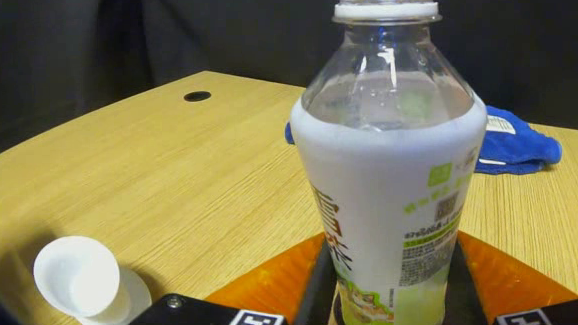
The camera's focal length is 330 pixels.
How far does the camera sit from the point at (209, 13)? A rough figure will do.
Answer:
515 mm
The point at (341, 11) vs the point at (525, 212): is the first one nearer the camera? Reply YES or NO.
Answer:
YES
Which would the camera see as farther away: the point at (531, 55) or the point at (569, 202)?
Answer:
the point at (531, 55)
